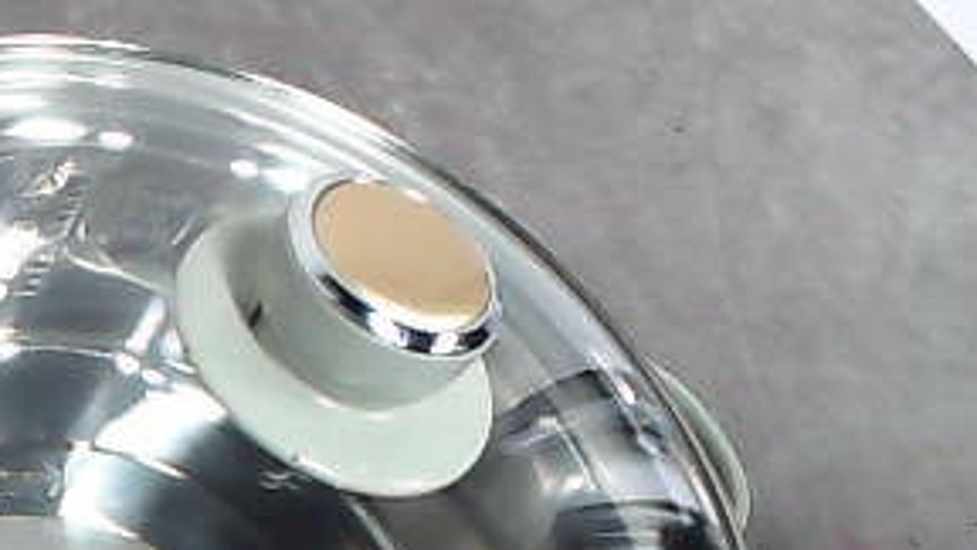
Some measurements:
Which object has less sideways clearance from the picture's left border, the knob seen at (378, 307) or the lid seen at (157, 510)?
the lid

Wedging a spacer between the knob seen at (378, 307) and the lid seen at (157, 510), should it be placed just right or left of the knob seen at (378, 307) in the image?
left

If the items were listed from top to bottom as they appear in the image, would the knob seen at (378, 307) come before the lid seen at (157, 510)?
yes

Would the knob seen at (378, 307) need a longer hook than the lid seen at (157, 510) to pull it in to the camera?
no

Which would a lidar pulse from the camera bounce back from sooner: the knob seen at (378, 307) or the lid seen at (157, 510)?
the knob

